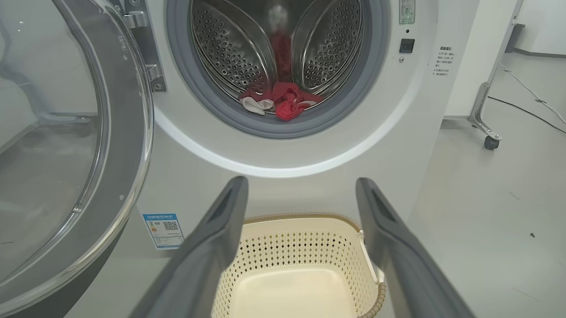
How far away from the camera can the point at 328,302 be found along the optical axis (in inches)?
19.54

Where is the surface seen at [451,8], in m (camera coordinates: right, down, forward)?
(0.220, -0.198, 0.319)

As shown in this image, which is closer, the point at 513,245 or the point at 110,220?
the point at 110,220

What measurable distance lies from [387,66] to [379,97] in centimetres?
4.9

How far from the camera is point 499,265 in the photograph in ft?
1.825

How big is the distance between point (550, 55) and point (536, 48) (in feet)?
0.552

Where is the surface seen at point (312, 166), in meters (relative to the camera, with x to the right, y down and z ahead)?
(0.052, 0.014, 0.478)

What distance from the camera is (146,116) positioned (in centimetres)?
25.9

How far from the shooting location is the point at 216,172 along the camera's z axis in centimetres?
46.3

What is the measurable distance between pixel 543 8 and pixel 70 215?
3205 mm

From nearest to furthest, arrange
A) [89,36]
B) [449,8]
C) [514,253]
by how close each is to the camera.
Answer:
[89,36] < [449,8] < [514,253]

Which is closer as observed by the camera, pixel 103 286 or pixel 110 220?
pixel 110 220

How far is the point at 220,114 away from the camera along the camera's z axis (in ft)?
1.378

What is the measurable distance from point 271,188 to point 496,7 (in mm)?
941

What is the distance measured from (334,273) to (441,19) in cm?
47.2

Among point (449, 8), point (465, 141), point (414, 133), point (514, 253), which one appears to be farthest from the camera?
point (465, 141)

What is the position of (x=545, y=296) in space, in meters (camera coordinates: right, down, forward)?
(0.522, 0.277, 0.493)

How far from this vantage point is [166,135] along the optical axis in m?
0.420

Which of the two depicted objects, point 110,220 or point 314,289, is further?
point 314,289

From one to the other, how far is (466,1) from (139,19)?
0.418m

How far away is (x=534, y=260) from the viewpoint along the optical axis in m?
0.562

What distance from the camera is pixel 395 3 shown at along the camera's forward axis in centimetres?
33.0

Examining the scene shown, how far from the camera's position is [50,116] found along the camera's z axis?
0.233 m
